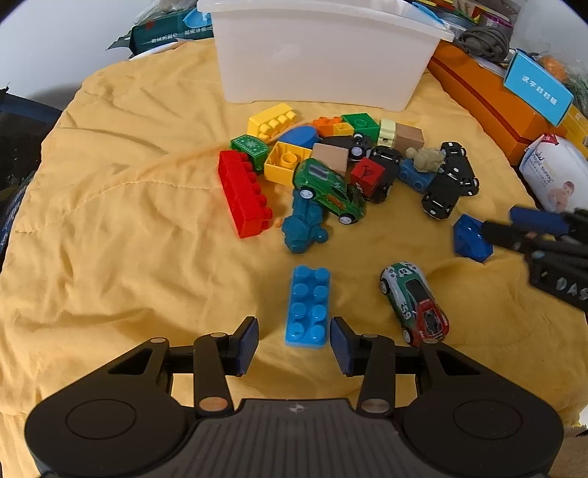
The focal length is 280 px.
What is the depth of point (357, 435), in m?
0.050
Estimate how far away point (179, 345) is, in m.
0.157
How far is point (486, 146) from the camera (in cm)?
27.2
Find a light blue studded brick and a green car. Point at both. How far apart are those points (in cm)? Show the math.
Light blue studded brick: pixel (309, 307), depth ≈ 15.9 cm
Green car: pixel (329, 189), depth ≈ 18.9 cm
Difference in the image plane ≈ 7.9 cm
Depth difference = 18.9 - 15.9 = 3.0 cm
Straight-line distance = √(difference in the image plane² + depth difference²) = √(7.9² + 3.0²) = 8.5 cm
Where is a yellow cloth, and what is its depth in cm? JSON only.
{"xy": [110, 221], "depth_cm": 19.4}
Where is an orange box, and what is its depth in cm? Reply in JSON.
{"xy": [478, 96], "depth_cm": 29.3}
